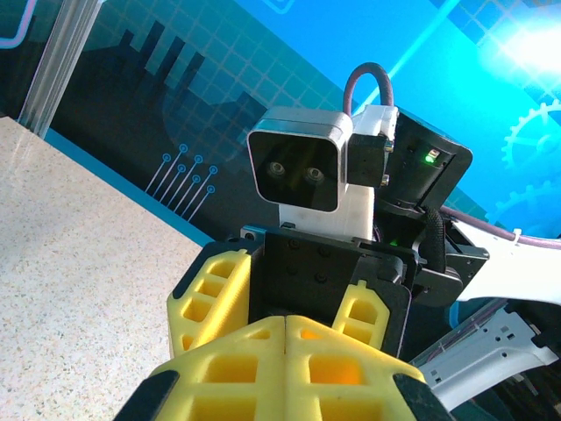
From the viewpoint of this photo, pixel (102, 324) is 45 cm away.
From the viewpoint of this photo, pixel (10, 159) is 56 cm away.
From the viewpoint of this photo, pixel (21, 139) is 61 cm away.
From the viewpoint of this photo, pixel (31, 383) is 35 cm away.
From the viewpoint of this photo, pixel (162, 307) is 53 cm away.
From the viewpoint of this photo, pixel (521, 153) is 63 cm away.
